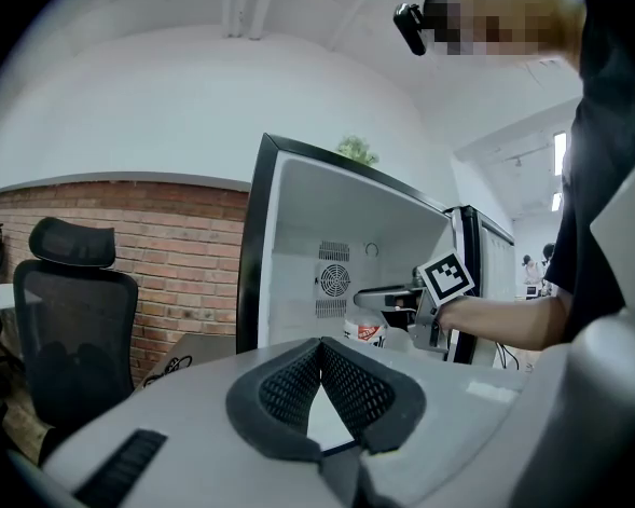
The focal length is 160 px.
Input: What's the straight distance from the bottle at <363, 331> over to the spot at <439, 225>?
Output: 29.0cm
Input: Could you check if the spot at <262, 211> is closer to the camera than 9cm? Return a boolean.
Output: false
Input: Depth reading at the bottle at <363, 331>?
Output: 25.5cm
Input: Give the 3D distance separating the spot at <464, 228> and the spot at <439, 172>.
Output: 120.8cm
Input: From where the camera sits, does the spot at <439, 225> lie nearer than the spot at <257, 326>? Return a boolean.
Output: false
Input: What distance is the spot at <416, 239> from the camera at?
Output: 38.2cm
